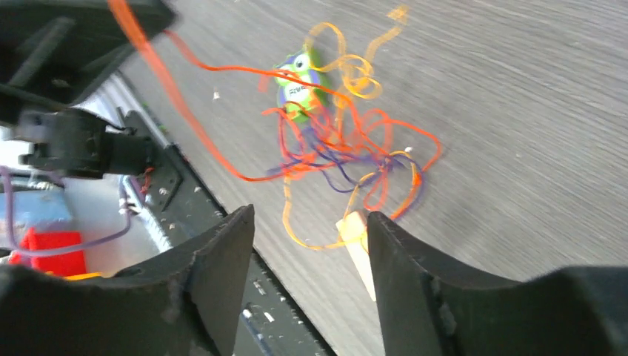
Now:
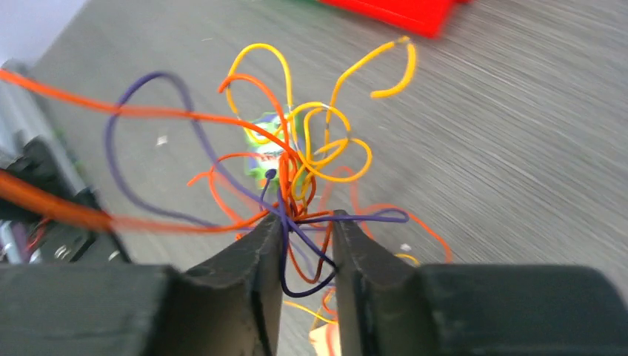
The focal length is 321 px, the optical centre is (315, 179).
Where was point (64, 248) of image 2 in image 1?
[163, 189]
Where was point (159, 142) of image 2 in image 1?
[215, 97]
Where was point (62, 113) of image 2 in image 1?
[143, 88]
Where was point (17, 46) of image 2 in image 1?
hidden
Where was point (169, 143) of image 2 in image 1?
[221, 97]
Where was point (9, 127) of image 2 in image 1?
[112, 107]
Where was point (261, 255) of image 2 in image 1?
on the gripper
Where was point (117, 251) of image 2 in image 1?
[199, 186]
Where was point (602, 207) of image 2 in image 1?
[580, 86]
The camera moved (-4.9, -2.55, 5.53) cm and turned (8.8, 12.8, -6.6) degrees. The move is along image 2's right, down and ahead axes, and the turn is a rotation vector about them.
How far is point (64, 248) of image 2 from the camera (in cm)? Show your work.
Match in image 1: (163, 189)
Lens distortion: small
Without the rotation = (163, 189) rotated by (-8.8, -12.8, 6.6) degrees = (57, 219)
Parallax in y = 219 - 248 = -29 px
Pixels from centre = 219 - 179 = 40 px
Depth = (focal length * move down - pixels from centre * move ahead) / parallax = (321 * (-2.55) - 40 * 5.53) / (-29) = (-818.55 - 221.2) / (-29) = -1039.75 / (-29) = 35.9 cm
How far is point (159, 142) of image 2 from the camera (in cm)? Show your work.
Match in image 1: (215, 97)
Lens distortion: small
Without the rotation = (215, 97) rotated by (-8.8, -12.8, 6.6) degrees = (142, 127)
Parallax in x = 142 - 159 = -17 px
Pixels from centre = 142 - 315 = -173 px
Depth = (focal length * move right - pixels from centre * move ahead) / parallax = (321 * (-4.9) - (-173) * 5.53) / (-17) = (-1572.9 - (-956.69)) / (-17) = -616.21 / (-17) = 36.2 cm
